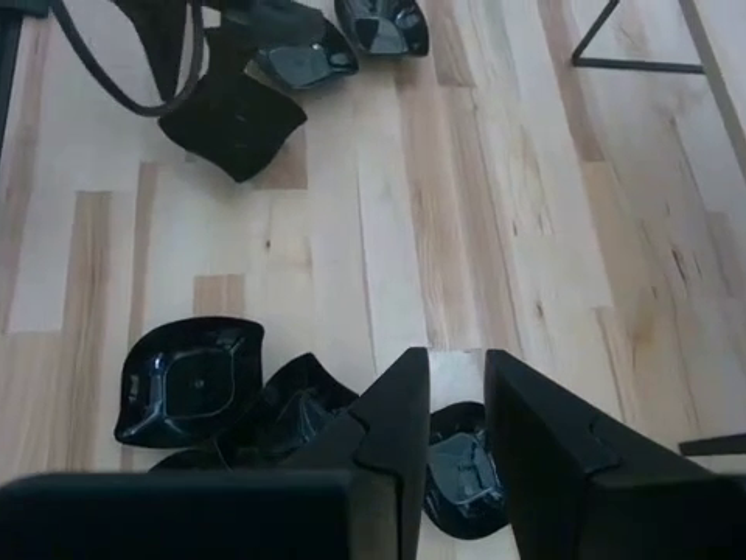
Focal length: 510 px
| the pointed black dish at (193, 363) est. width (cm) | 8.8 |
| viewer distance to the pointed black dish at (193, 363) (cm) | 34.1 |
